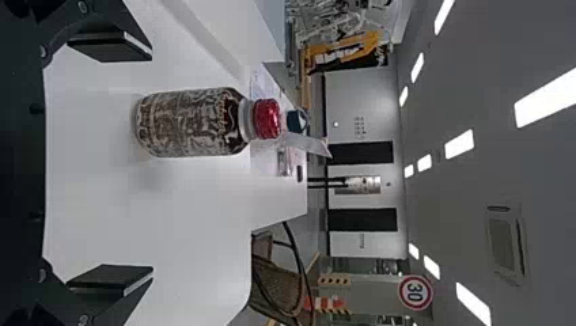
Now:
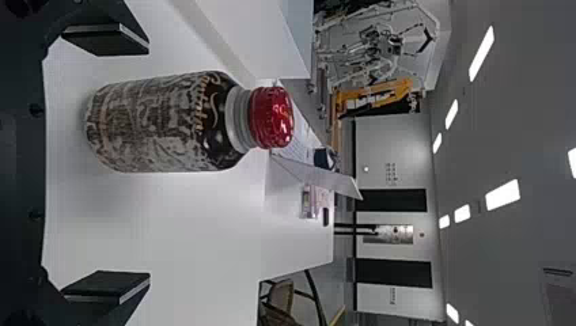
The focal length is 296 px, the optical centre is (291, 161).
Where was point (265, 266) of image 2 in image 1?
[250, 222]
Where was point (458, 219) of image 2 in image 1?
[421, 168]
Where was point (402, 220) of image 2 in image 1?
[370, 172]
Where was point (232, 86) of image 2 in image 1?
[241, 98]
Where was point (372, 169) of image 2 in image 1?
[342, 123]
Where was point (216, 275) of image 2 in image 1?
[221, 226]
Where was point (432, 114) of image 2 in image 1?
[399, 67]
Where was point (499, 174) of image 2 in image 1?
[456, 125]
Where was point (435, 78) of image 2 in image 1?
[402, 30]
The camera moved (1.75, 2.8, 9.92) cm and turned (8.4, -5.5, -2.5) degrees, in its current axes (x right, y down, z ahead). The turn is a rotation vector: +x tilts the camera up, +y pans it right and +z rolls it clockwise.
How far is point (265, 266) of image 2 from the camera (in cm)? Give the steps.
Same point in image 1: (250, 222)
Lens distortion: small
Corrected for the turn = (250, 222) rotated by (-8.4, 5.5, 2.5) degrees = (274, 267)
Parallax in x = 274 - 265 = 9 px, too small to triangulate
Estimated depth: about 78.7 cm
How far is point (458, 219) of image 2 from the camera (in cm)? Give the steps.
Same point in image 1: (421, 168)
Lens distortion: small
Corrected for the turn = (421, 168) rotated by (-8.4, 5.5, 2.5) degrees = (458, 220)
Parallax in y = 220 - 219 = 1 px, too small to triangulate
Estimated depth: about 644.0 cm
